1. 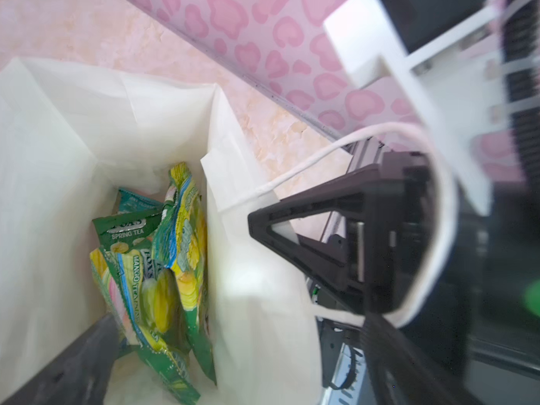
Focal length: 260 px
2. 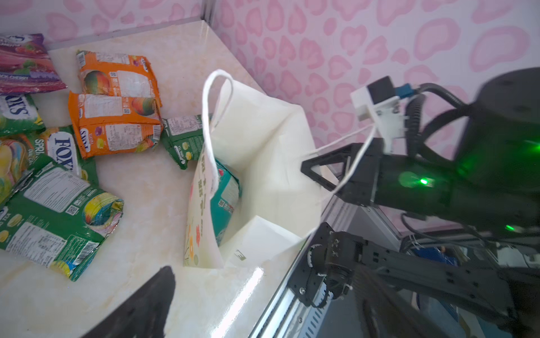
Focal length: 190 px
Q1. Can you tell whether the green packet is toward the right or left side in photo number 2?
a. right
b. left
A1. b. left

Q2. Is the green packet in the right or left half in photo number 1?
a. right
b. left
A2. b. left

